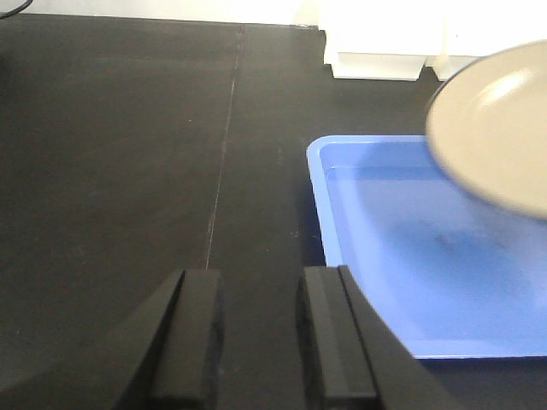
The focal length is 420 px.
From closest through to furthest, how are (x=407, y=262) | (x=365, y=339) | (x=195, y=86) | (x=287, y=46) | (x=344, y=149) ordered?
(x=365, y=339)
(x=407, y=262)
(x=344, y=149)
(x=195, y=86)
(x=287, y=46)

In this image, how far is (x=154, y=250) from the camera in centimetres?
39.4

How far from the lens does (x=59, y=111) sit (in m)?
0.56

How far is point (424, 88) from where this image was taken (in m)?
0.64

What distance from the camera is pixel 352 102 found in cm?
60.7

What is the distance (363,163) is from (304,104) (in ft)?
0.50

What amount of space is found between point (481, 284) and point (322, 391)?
1.165 ft

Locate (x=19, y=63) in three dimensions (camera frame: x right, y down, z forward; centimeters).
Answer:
(-37.7, -19.5, 66.0)

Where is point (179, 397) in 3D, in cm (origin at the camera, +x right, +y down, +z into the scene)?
(-1.4, 3.5, 7.2)

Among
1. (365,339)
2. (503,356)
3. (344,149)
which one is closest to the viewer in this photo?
(365,339)

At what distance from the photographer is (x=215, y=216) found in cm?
42.9

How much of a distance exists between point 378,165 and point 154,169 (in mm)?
258

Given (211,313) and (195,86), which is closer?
(211,313)

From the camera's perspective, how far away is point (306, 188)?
1.525 ft

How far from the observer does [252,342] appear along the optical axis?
332mm

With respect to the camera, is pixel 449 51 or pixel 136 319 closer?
pixel 136 319

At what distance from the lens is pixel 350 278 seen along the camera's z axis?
107 millimetres

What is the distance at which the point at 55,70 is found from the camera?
2.122 ft

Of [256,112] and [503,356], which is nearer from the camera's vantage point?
[503,356]

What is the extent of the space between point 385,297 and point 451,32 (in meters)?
0.43

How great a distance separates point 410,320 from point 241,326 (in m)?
0.14

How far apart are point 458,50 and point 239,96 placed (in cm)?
32.0

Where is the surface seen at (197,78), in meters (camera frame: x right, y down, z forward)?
(-0.100, -0.170, 0.646)
